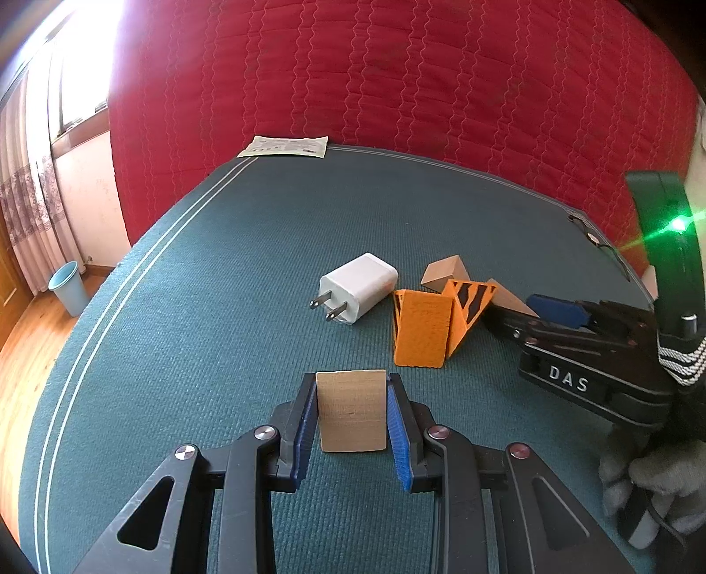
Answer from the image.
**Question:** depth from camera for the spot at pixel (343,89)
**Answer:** 38.2 cm.

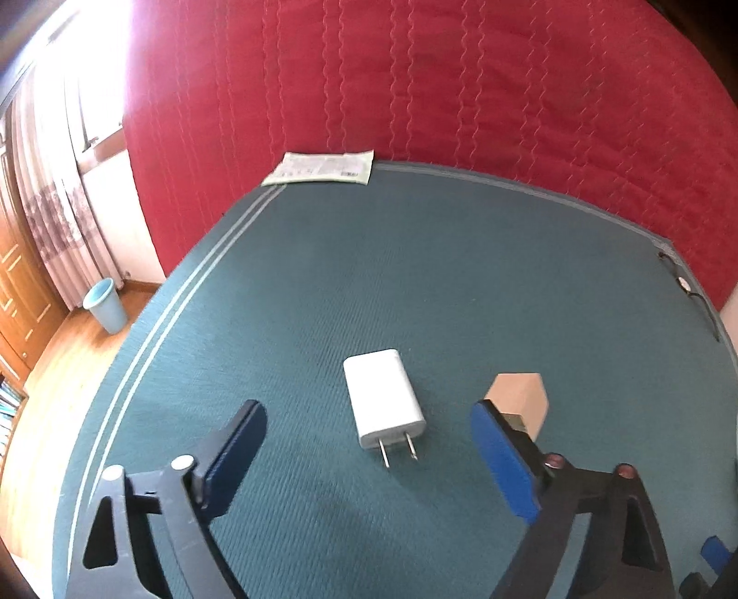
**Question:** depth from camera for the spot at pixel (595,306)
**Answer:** 20.6 cm.

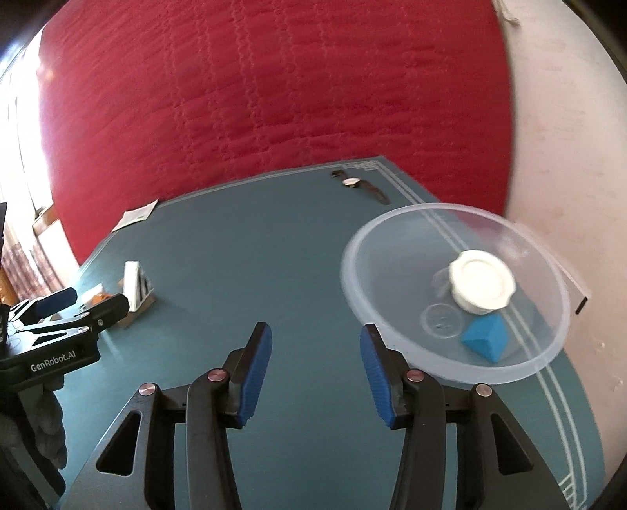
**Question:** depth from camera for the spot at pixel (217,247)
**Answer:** 33.7 cm.

